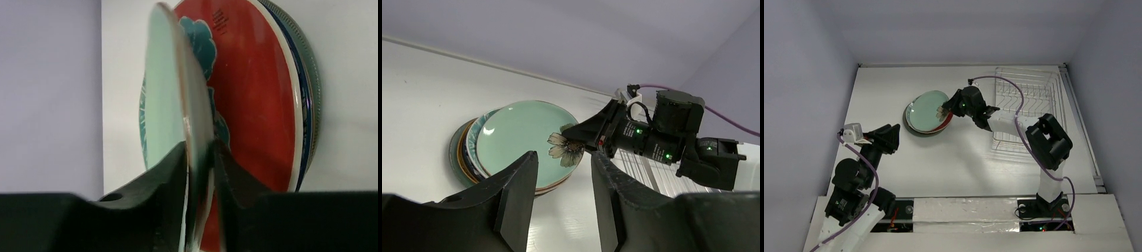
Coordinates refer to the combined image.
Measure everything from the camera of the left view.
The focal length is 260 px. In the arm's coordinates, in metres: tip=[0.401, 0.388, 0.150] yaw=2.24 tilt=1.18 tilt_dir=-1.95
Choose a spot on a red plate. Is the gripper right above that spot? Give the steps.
Red plate: pixel (252, 85)
Going straight down, the gripper lands at: (250, 143)
Gap right in the image ≈ 0.006 m
Gap up in the image ≈ 0.038 m
Image right, in the arm's axes = (cos(yaw), sin(yaw)) = (cos(2.24), sin(2.24)) = (-0.620, 0.784)
Image up, in the arm's axes = (-sin(yaw), cos(yaw)) = (-0.784, -0.620)
Move = gap right · image right + gap up · image up = 0.006 · (-0.620, 0.784) + 0.038 · (-0.784, -0.620) = (-0.034, -0.019) m
Goal = tip + move = (0.401, 0.388) + (-0.034, -0.019) = (0.367, 0.369) m
Distance to move = √((-0.034)² + (-0.019)²) = 0.039 m
Lined up (within 0.02 m)? 0.039 ≥ 0.02, so no
